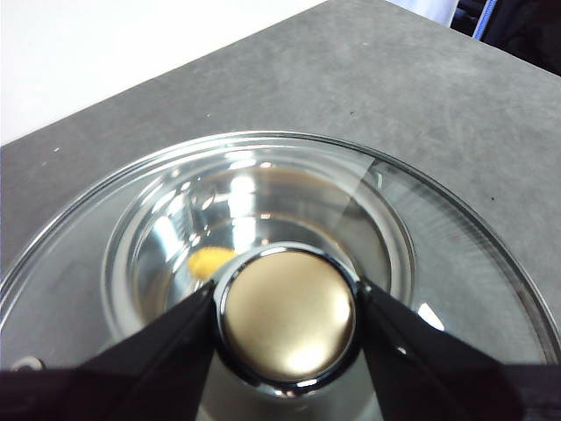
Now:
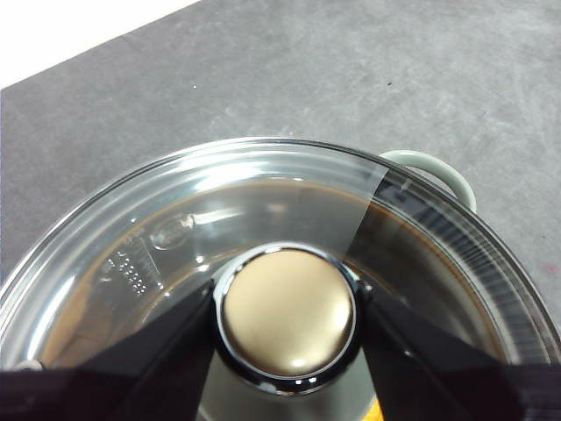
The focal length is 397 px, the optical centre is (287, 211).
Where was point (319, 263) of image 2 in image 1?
moved
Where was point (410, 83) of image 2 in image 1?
[367, 112]
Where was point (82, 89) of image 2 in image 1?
[126, 117]
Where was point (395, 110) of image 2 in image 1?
[355, 131]
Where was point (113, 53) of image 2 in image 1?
[148, 91]
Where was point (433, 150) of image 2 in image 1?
hidden
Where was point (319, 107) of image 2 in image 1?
[299, 129]
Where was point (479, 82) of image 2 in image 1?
[418, 111]
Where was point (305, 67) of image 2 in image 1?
[290, 101]
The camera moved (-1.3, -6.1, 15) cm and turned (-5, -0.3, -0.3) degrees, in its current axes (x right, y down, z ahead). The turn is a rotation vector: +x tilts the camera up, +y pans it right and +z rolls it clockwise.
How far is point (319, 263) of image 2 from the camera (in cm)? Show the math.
In image 1: it moved, so can't triangulate
Depth ≈ 12.7 cm
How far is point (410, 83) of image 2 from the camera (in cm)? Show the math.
In image 1: (367, 112)
Lens distortion: small
With the camera's turn undone = (367, 112) rotated by (5, 0.3, 0.3) degrees = (372, 75)
Disparity in x = 372 - 410 = -38 px
Pixels from centre = 372 - 287 = 85 px
Depth = (focal length · move right - pixels from centre · move ahead) / disparity = (397 · (-1.3) - 85 · 15) / (-38) = (-516.1 - 1275) / (-38) = -1791.1 / (-38) = 47.1 cm
